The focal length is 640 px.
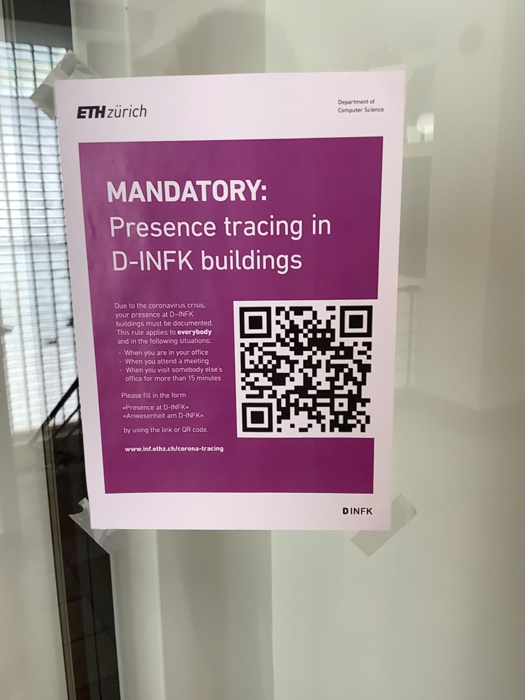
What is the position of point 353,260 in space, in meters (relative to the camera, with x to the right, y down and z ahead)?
(0.06, -0.06, 0.40)

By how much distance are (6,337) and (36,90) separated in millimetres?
723

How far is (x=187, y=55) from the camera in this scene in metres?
0.85

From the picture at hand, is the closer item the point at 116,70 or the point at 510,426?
the point at 116,70

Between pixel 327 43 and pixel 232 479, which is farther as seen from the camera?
pixel 327 43

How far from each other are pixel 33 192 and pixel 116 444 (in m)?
0.61

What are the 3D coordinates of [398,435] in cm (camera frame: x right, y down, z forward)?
(20, 13, 95)

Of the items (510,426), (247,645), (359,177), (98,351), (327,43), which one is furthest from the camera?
(247,645)

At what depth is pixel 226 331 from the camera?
1.36ft

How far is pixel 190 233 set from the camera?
0.40 metres

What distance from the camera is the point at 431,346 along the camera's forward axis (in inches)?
35.7

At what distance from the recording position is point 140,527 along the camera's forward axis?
46cm

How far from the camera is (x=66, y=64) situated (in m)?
0.81

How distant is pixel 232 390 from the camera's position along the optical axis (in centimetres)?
43

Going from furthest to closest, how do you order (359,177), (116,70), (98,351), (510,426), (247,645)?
(247,645)
(510,426)
(116,70)
(98,351)
(359,177)

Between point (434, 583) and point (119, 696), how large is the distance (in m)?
0.54

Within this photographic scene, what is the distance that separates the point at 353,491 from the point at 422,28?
669mm

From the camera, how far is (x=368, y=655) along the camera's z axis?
42.4 inches

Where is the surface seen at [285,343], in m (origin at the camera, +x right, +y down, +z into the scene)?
(0.02, 0.00, 0.42)

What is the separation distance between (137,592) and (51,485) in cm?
21

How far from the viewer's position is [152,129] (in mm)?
385

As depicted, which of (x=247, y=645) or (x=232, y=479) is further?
(x=247, y=645)

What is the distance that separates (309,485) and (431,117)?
1.99ft
